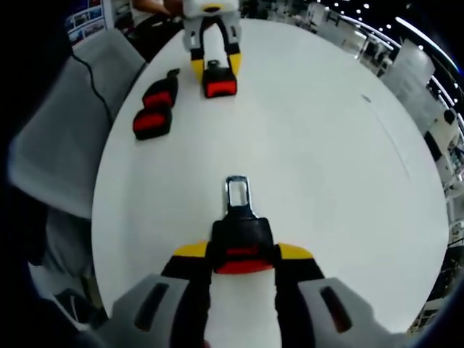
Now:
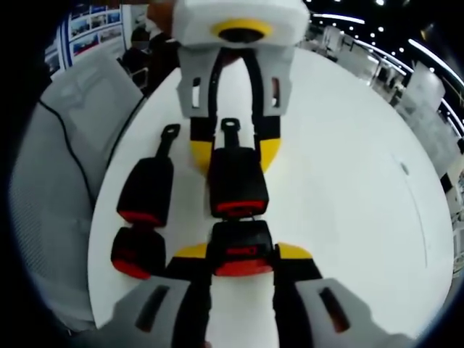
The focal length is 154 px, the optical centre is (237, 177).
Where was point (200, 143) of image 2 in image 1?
[197, 61]
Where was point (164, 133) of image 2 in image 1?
[169, 73]
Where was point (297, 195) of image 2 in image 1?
[260, 91]
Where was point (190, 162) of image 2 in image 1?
[188, 82]
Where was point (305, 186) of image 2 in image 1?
[266, 88]
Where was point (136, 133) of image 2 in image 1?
[146, 79]
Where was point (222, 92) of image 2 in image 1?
[207, 52]
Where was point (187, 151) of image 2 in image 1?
[186, 78]
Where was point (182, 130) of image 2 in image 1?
[181, 71]
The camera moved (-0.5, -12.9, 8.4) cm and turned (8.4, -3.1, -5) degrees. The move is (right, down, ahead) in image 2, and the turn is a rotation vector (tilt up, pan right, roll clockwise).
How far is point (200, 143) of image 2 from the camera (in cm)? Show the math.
Match in image 1: (197, 61)
Lens distortion: too large to triangulate
Depth ≈ 13.6 cm
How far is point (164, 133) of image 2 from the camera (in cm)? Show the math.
Match in image 1: (169, 73)
Lens distortion: too large to triangulate
Depth ≈ 20.5 cm
